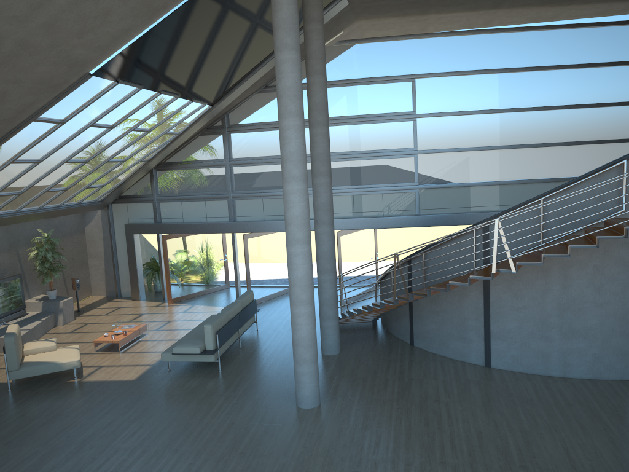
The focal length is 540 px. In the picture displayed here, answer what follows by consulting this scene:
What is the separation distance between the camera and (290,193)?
7.93m

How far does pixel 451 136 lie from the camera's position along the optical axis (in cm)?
1366

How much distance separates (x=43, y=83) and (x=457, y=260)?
7.19 metres

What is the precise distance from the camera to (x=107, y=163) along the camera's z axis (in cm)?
1273

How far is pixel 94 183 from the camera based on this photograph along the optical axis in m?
13.6

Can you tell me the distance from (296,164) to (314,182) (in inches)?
94.1

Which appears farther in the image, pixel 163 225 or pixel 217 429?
pixel 163 225

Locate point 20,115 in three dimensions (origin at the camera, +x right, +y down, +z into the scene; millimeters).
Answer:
(-4472, -1827, 8289)

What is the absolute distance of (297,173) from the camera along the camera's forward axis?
7890 mm

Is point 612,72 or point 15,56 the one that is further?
point 612,72

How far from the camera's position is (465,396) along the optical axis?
8.48 metres

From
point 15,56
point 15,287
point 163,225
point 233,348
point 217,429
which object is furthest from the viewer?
point 163,225

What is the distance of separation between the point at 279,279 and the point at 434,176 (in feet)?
17.2

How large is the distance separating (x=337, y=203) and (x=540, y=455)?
8.60 metres

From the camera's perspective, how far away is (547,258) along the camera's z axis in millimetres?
8807

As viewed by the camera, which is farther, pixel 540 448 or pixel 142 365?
pixel 142 365

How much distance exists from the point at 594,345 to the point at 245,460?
227 inches

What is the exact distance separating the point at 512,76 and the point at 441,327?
6966mm

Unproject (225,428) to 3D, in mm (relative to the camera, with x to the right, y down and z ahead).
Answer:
(-1290, 2779, 7862)

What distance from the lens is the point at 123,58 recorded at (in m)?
8.32

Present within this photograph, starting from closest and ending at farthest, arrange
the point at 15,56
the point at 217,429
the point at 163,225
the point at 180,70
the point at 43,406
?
the point at 15,56
the point at 217,429
the point at 43,406
the point at 180,70
the point at 163,225

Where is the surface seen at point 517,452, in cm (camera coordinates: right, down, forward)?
(254, 270, 682)

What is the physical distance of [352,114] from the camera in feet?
45.5
